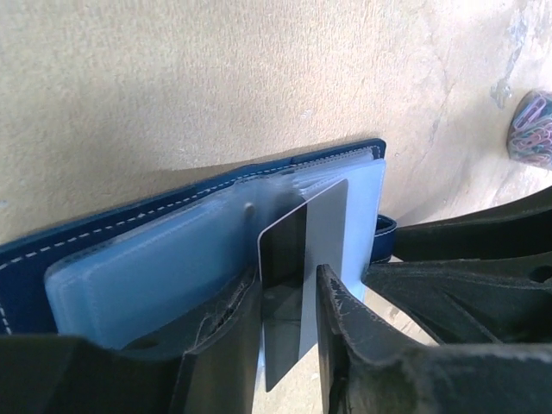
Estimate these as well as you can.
Prompt: Given point column 106, row 72 and point column 290, row 270, return the one farther from the camera.
Response: Point column 290, row 270

Prompt: Is the gap between the camera and point column 56, row 308 smaller than 20 cm? Return a boolean.
Response: True

Prompt: More than 9.7 cm between the camera and point column 363, row 212? Return a boolean.
Response: True

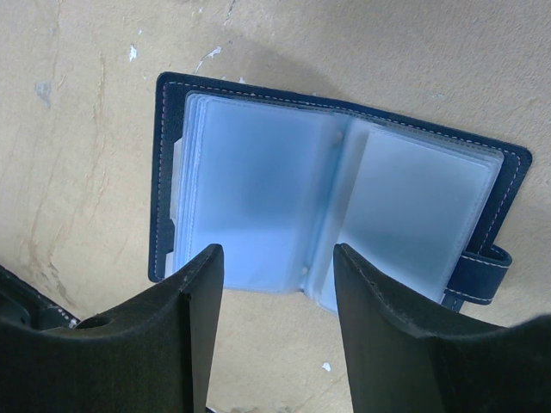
Prompt: Given point column 13, row 312 and point column 189, row 148, return the one farther from the camera.
Response: Point column 13, row 312

Prompt: Is the gap between the camera and point column 325, row 343 smaller than 10 cm? Return a boolean.
Response: False

Prompt: More than 34 cm between the camera and point column 334, row 148? Return a boolean.
Response: False

